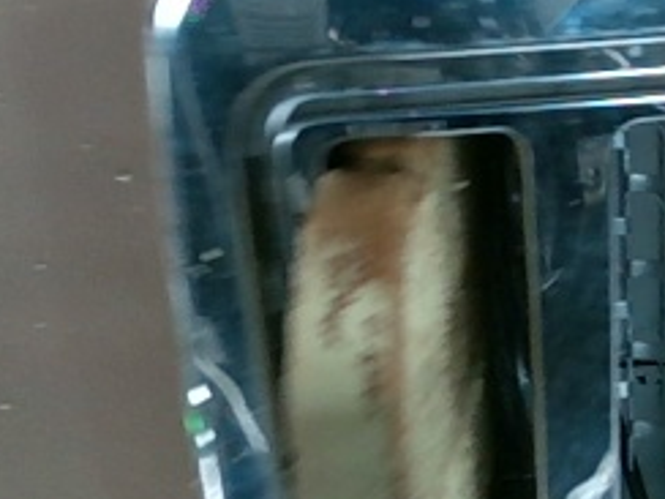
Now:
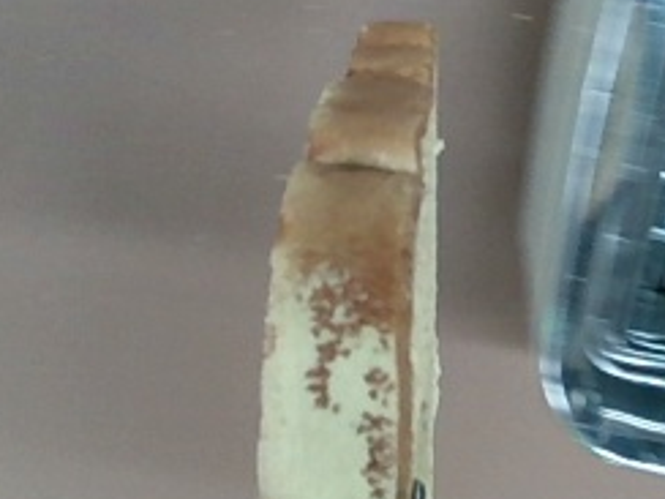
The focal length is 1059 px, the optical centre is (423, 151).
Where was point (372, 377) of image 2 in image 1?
moved
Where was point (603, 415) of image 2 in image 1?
out of view
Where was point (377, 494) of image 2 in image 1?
moved
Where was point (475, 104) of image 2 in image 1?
hidden
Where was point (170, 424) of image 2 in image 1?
out of view
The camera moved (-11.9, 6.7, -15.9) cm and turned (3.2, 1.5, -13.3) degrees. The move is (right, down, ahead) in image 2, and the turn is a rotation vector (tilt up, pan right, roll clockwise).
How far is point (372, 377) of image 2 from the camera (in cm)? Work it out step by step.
Match in image 1: it moved, so can't triangulate
Depth ≈ 11.9 cm
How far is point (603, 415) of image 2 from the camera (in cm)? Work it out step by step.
Match in image 1: out of view, so can't triangulate
Depth ≈ 39.4 cm
